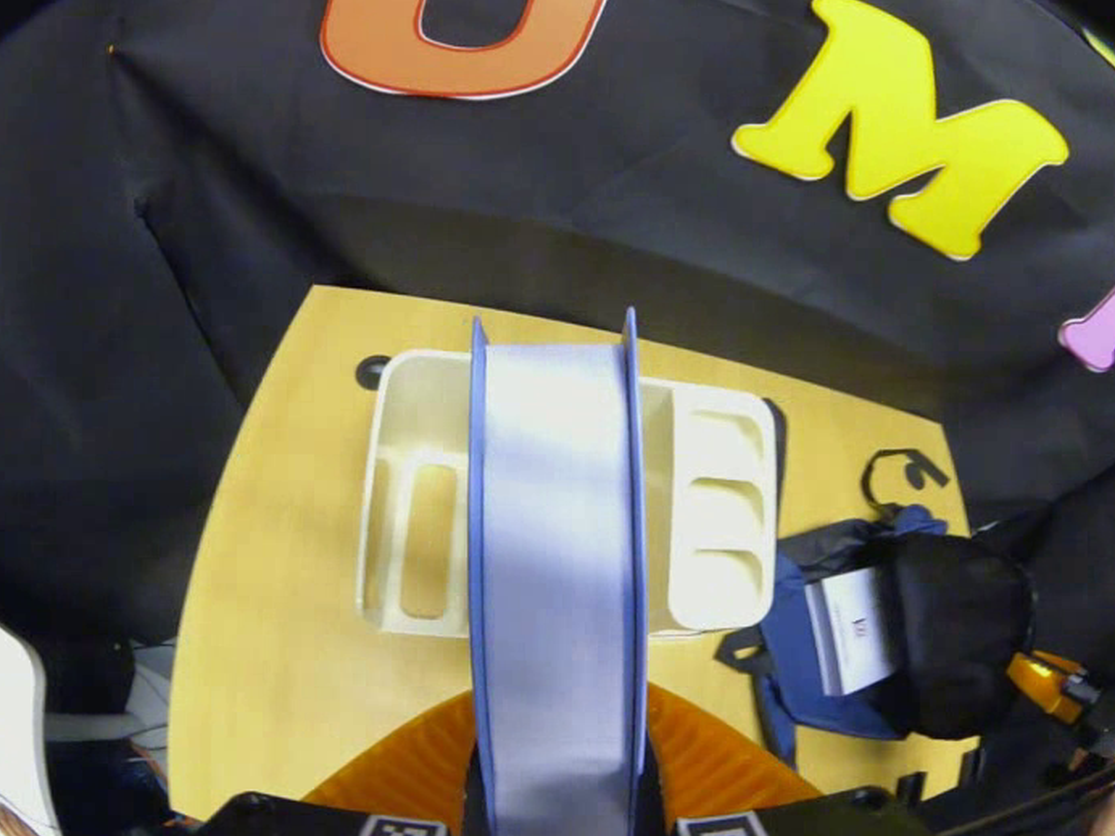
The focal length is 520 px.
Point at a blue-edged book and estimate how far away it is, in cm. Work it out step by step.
Pixel: (556, 596)
Edge pixels: (470, 619), (647, 615)
Apparent span = sqrt((647 - 470)^2 + (619 - 615)^2) = 177 px
Actual span ≈ 3.7 cm
Depth = focal length * actual span / apparent span = 520 * 3.7 / 177 = 10.9 cm
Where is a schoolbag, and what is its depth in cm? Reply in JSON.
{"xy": [830, 645], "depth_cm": 52.8}
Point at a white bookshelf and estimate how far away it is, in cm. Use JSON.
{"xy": [419, 516], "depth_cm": 51.2}
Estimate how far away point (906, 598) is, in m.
0.524
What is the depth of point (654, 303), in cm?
63.5
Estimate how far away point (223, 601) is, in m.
0.422
